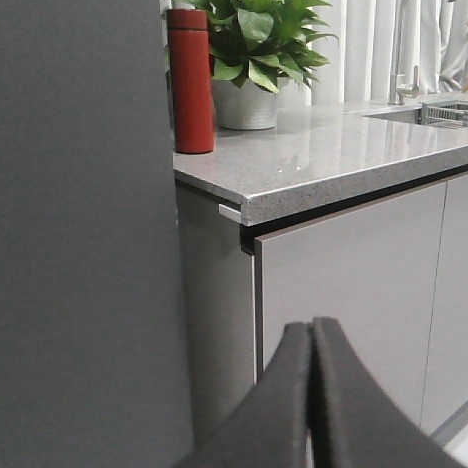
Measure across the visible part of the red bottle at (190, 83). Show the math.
Real span ~ 24.4 cm
Opposite edges: (186, 8), (195, 153)
Span in the image = sqrt((195 - 186)**2 + (153 - 8)**2) = 145 px
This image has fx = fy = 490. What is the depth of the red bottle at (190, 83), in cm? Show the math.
Depth = focal length * real span / span in the image = 490 * 24.4 / 145 = 82.5 cm
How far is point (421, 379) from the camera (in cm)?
122.5
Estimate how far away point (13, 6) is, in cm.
47.8
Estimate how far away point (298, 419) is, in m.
0.074
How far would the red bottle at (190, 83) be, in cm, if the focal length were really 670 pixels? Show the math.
Depth = focal length * real span / span in the image = 670 * 24.4 / 145 = 112.7 cm
